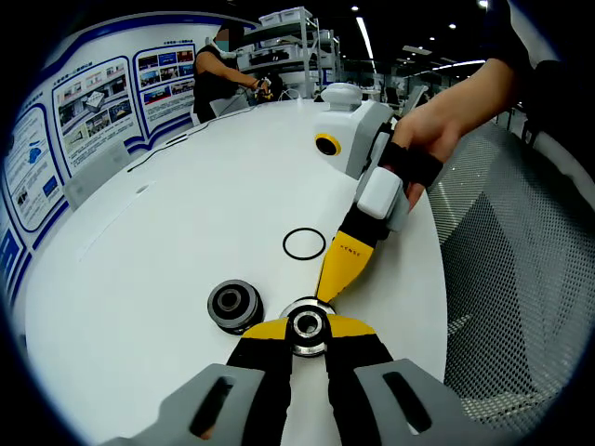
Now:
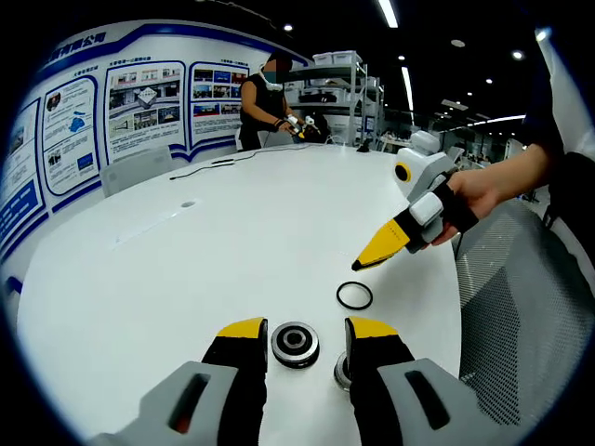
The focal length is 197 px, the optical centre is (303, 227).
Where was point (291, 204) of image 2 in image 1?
[239, 162]
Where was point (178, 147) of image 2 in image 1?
[135, 139]
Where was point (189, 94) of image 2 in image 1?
[136, 84]
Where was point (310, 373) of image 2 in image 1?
hidden
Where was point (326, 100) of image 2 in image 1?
[278, 59]
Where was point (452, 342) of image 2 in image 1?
[433, 286]
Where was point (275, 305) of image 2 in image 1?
[218, 268]
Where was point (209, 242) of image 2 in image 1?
[159, 220]
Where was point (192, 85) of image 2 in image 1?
[139, 75]
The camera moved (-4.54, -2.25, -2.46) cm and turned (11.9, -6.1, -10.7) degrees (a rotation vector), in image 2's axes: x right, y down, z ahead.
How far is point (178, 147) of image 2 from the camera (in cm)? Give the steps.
Match in image 1: (135, 139)
Lens distortion: too large to triangulate
Depth ≈ 174.4 cm
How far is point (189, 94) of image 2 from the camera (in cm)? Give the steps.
Match in image 1: (136, 84)
Lens distortion: too large to triangulate
Depth ≈ 155.0 cm
